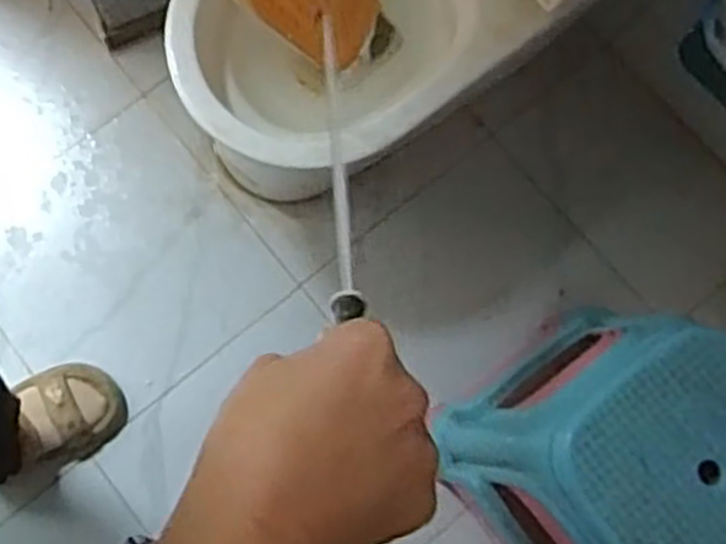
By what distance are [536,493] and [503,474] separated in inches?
2.83

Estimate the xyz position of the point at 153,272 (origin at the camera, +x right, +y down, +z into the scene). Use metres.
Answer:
(-0.322, 0.001, 1.321)

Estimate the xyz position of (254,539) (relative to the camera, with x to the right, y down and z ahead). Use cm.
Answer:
(-3.8, 9.0, 30.4)

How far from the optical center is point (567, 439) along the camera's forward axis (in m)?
1.015

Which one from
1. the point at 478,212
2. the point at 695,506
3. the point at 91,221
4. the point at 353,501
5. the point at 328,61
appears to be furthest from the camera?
the point at 478,212

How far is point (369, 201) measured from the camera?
1.410 metres

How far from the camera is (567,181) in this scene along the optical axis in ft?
4.914

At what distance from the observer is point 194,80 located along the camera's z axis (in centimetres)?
101.4

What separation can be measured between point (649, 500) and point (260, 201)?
2.237ft

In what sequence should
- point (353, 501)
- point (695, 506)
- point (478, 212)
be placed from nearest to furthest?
point (353, 501) < point (695, 506) < point (478, 212)

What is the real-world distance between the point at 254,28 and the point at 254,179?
290 mm

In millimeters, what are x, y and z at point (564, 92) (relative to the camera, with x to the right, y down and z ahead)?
(327, -301, 1504)

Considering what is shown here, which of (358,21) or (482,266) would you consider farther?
(482,266)

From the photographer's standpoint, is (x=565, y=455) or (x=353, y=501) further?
(x=565, y=455)

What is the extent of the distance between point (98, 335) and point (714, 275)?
0.961 m

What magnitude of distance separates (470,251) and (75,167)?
0.645 metres

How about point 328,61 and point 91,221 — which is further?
point 91,221

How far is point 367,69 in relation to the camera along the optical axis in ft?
3.975

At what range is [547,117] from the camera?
1501mm

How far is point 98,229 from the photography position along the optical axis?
4.361ft

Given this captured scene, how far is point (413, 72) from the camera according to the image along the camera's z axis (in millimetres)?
1141

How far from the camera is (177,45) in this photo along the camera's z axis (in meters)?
1.013

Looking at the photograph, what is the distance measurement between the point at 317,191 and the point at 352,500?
1057 millimetres
